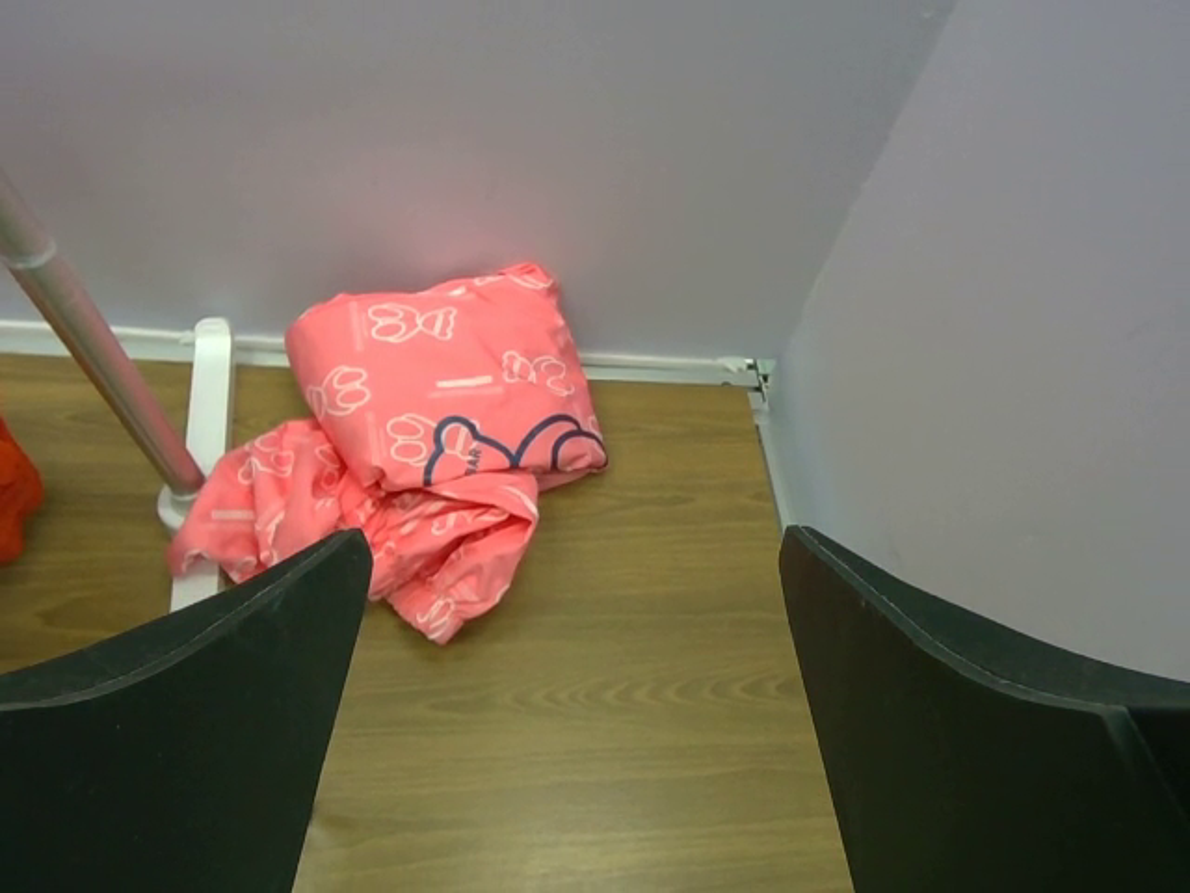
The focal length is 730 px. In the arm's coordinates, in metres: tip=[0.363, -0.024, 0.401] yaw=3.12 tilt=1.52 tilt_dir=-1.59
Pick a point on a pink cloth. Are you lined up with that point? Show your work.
Pink cloth: at (449, 395)
Spot straight below the gripper: (506, 855)
Error right in the image: about -0.067 m
Error up in the image: about 0.297 m
Image right, in the arm's axes = (cos(yaw), sin(yaw)) = (cos(3.12), sin(3.12)) = (-1.000, 0.022)
Image up, in the arm's axes = (-sin(yaw), cos(yaw)) = (-0.022, -1.000)
Move = error right * image right + error up * image up = -0.067 * (-1.000, 0.022) + 0.297 * (-0.022, -1.000) = (0.060, -0.298) m
New position = tip + move = (0.363, -0.024) + (0.060, -0.298) = (0.423, -0.322) m
Distance to move = sqrt(0.060^2 + (-0.298)^2) = 0.304 m
Lined up (within 0.02 m)? 0.304 >= 0.02, so no
